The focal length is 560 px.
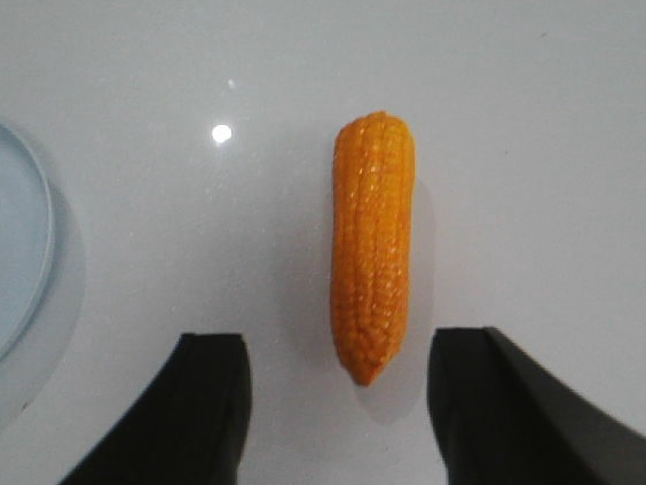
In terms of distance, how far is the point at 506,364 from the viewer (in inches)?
3.73

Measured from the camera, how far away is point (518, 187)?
32.1 centimetres

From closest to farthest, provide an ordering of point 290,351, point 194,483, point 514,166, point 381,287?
point 194,483 → point 381,287 → point 290,351 → point 514,166

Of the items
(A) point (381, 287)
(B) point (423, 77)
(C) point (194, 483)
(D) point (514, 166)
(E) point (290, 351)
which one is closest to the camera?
(C) point (194, 483)

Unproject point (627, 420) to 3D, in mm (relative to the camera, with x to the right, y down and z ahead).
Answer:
(149, 86, 281)

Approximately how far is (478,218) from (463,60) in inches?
4.16

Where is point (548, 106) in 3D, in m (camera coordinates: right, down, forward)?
(0.135, -0.082, 0.336)

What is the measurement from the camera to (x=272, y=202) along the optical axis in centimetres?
33.0

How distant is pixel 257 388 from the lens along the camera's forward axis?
29.8 cm

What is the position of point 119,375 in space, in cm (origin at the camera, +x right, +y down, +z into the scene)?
(-10.8, 7.0, 30.5)

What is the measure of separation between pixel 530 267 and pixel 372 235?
9.5cm

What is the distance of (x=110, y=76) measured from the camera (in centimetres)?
36.5

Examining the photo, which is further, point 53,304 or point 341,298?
point 53,304

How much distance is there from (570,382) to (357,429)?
0.359 ft

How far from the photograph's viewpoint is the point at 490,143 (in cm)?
33.1

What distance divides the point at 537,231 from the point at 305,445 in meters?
0.169

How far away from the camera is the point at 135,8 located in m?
0.381

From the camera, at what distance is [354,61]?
35.5cm

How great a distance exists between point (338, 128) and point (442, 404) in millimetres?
261

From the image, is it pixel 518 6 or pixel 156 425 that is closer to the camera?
pixel 156 425

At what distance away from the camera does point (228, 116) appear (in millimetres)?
350

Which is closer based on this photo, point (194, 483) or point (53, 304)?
point (194, 483)

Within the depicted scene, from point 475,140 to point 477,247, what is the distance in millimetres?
66
